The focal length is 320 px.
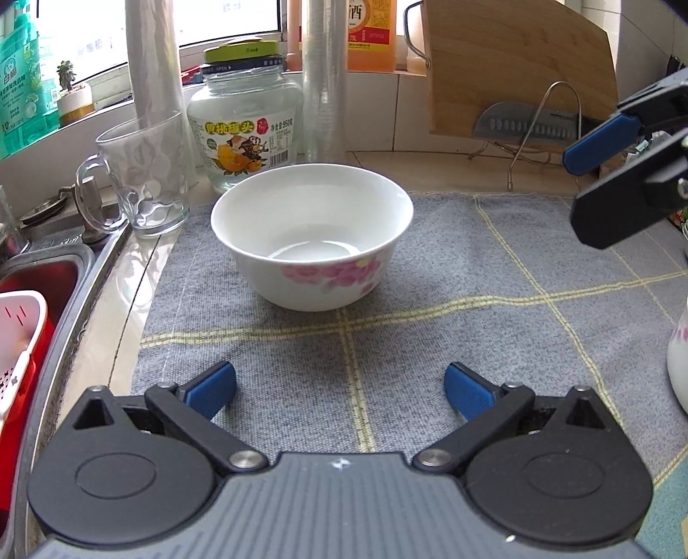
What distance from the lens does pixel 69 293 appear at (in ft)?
0.66

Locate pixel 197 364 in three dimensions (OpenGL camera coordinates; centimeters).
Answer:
(-7.4, -4.0, -15.1)

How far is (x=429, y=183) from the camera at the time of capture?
317mm

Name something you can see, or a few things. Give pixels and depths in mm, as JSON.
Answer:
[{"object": "grey mat", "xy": [430, 344], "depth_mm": 162}, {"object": "floral bowl", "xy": [311, 247], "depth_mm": 216}]

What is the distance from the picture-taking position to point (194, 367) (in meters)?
0.15

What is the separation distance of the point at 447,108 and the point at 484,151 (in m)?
0.15

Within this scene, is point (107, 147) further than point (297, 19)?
No

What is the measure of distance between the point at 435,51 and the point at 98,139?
32.8 cm

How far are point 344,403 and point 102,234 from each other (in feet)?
0.89

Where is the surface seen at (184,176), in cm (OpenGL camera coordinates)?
(-13.6, 9.7, -24.3)

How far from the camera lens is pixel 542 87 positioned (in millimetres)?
273

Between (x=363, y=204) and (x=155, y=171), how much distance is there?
164mm

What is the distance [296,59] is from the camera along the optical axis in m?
0.32

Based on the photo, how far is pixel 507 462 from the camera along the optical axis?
0.05 m

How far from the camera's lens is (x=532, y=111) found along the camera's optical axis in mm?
277

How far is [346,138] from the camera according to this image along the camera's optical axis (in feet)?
1.22

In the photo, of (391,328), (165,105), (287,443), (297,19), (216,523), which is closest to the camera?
(216,523)

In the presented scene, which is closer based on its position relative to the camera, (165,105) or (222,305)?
(222,305)
